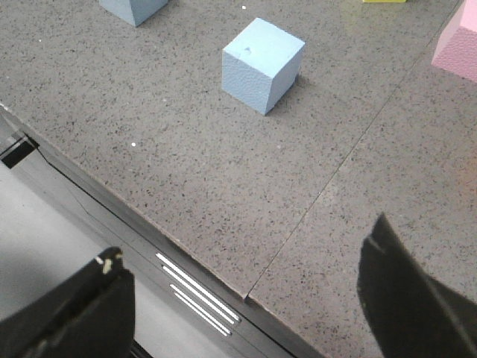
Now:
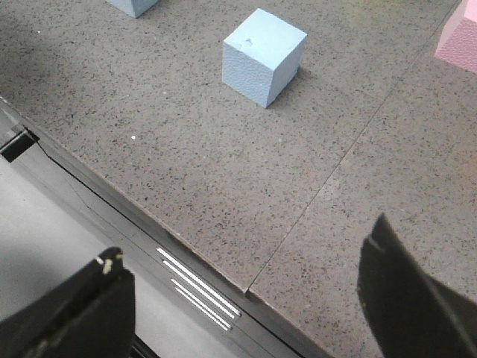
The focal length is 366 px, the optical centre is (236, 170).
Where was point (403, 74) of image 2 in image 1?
[401, 81]
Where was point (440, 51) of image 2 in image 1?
[436, 58]
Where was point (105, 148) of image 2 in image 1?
[105, 155]
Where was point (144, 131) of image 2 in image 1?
[144, 138]
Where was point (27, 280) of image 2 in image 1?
[26, 287]
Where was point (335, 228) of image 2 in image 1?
[334, 234]
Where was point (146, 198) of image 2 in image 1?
[146, 205]
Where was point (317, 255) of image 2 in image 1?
[316, 261]
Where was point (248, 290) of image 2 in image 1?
[248, 296]
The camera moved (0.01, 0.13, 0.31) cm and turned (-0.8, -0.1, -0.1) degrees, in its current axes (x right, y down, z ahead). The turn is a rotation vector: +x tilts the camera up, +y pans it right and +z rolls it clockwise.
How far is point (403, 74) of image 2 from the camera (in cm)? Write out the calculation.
Same point in image 1: (401, 81)
Lens distortion: small
Without the rotation = (401, 81) rotated by (0.8, 0.1, 0.1) degrees = (403, 76)
Disparity in y = 76 - 74 = 2 px, too small to triangulate
Depth by eye: about 43.1 cm
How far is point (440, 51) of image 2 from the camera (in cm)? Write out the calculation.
Same point in image 1: (436, 58)
Lens distortion: small
Without the rotation = (436, 58) rotated by (0.8, 0.1, 0.1) degrees = (438, 53)
Disparity in x = 438 - 440 = -2 px, too small to triangulate
Depth by eye: about 43.9 cm
